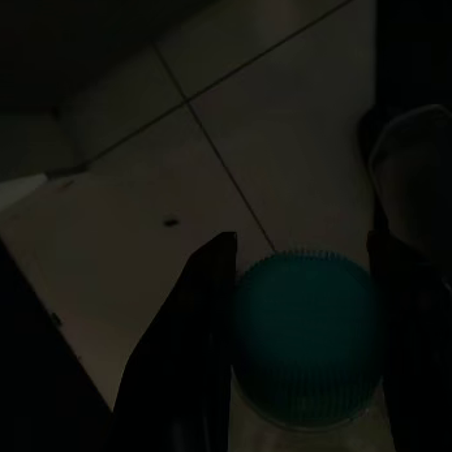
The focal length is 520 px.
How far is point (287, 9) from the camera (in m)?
0.577
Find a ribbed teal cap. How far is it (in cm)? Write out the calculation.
Position in the image: (306, 308)
Opposite edges: (306, 253), (306, 427)
Span in the image = 427 - 253 = 174 px
Physical span: about 2.9 cm
Distance = focal length * physical span / span in the image = 520 * 2.9 / 174 = 8.7 cm
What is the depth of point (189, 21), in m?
0.589
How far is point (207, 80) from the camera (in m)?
0.599
